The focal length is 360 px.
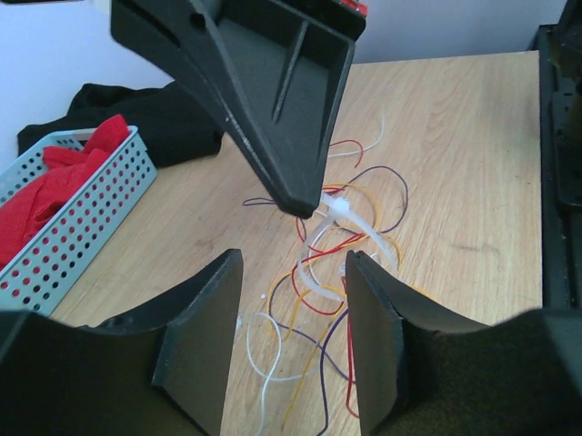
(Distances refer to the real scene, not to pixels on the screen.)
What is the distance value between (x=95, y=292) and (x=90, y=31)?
0.541 metres

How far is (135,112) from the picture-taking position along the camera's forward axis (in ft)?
2.061

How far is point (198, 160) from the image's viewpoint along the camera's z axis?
570mm

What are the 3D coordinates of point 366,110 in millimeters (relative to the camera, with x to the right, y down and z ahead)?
(113, -166, 541)

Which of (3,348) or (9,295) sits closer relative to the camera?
(3,348)

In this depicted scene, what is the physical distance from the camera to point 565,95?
429 millimetres

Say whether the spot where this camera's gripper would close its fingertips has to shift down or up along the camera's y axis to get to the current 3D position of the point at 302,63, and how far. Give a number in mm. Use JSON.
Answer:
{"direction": "up", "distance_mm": 87}

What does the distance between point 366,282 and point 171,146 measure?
518 millimetres

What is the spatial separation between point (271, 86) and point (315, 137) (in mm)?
27

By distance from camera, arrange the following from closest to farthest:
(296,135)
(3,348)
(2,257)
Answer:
1. (3,348)
2. (296,135)
3. (2,257)

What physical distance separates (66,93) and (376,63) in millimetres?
574

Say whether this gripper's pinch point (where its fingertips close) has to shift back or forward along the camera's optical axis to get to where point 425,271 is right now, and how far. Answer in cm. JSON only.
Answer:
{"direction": "forward", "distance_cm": 18.0}

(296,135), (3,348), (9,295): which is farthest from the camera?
(9,295)

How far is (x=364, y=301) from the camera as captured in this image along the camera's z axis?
0.342 ft

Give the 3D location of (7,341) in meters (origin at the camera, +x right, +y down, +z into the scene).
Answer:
(-0.027, 0.012, 0.033)

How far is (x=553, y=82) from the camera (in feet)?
1.534

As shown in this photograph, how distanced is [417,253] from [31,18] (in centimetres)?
71.4

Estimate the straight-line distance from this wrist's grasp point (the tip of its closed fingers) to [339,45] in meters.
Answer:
0.098

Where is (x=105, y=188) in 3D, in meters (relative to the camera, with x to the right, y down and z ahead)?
(-0.250, -0.041, 0.473)

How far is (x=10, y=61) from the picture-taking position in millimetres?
572

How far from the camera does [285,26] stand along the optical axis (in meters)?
0.149

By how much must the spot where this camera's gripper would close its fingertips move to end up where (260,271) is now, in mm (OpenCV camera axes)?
(-27, 38, 231)

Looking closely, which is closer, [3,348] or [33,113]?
[3,348]

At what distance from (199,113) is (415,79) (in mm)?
375

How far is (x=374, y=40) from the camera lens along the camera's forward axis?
26.88 inches

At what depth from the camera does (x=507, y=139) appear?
1.373 feet
